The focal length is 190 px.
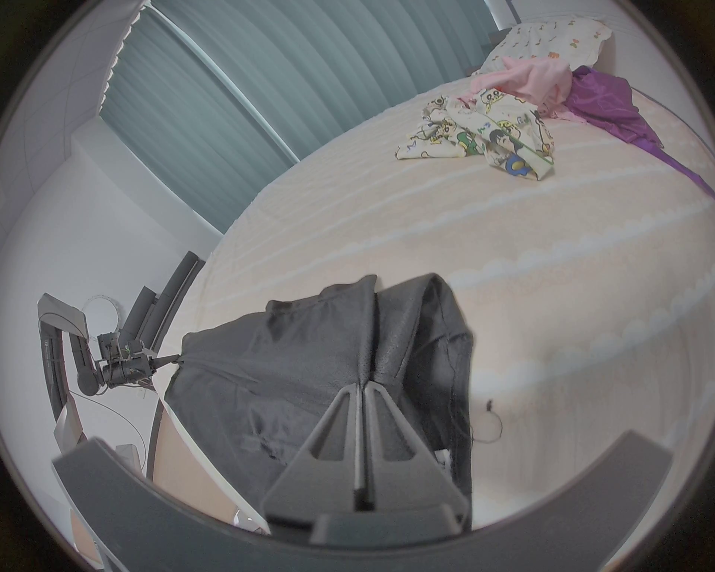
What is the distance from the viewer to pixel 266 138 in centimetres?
125.7

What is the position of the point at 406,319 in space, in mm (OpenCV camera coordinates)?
(32, 22, 121)

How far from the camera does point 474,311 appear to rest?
12.0 cm

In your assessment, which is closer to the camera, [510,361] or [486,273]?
[510,361]

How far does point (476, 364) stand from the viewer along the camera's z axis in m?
0.102

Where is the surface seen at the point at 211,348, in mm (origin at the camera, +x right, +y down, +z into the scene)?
(-241, 104, 266)

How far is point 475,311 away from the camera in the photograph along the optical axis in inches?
4.72

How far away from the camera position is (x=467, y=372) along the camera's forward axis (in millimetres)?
99

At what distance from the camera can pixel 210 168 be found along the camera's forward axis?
1435 millimetres

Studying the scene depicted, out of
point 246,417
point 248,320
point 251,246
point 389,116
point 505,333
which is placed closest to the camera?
point 505,333

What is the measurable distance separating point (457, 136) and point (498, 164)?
9.0 cm

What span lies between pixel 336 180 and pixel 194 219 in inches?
97.17

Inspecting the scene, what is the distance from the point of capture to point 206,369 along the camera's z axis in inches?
9.65

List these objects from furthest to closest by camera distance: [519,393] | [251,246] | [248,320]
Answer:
1. [251,246]
2. [248,320]
3. [519,393]

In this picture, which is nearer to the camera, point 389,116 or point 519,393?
point 519,393

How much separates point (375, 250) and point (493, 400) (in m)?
0.171

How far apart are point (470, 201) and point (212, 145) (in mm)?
2142

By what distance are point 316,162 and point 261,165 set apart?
1.126 meters

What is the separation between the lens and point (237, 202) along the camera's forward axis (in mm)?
1819

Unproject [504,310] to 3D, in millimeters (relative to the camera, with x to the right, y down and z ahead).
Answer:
(98, 16, 109)

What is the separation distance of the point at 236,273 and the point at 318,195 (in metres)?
0.287

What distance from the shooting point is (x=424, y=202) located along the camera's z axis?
21.2 centimetres

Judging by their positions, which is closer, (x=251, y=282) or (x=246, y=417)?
(x=246, y=417)
